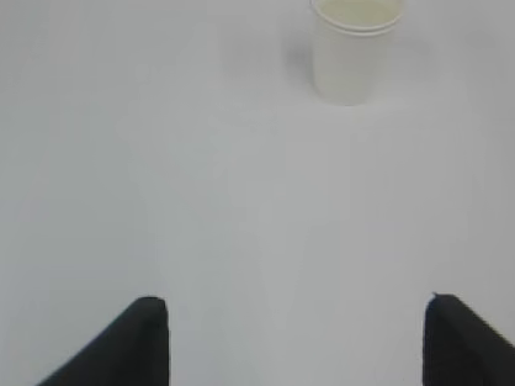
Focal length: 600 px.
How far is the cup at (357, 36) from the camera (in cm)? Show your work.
True size ≈ 5.7 cm
Endpoints: (314, 36), (389, 36)
Size in pixels = 389 - 314 = 75 px
Distance = focal length × true size / size in pixels = 600 × 5.7 / 75 = 45.6 cm
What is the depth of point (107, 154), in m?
0.463
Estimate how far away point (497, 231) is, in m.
0.434
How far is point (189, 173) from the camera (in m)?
0.456
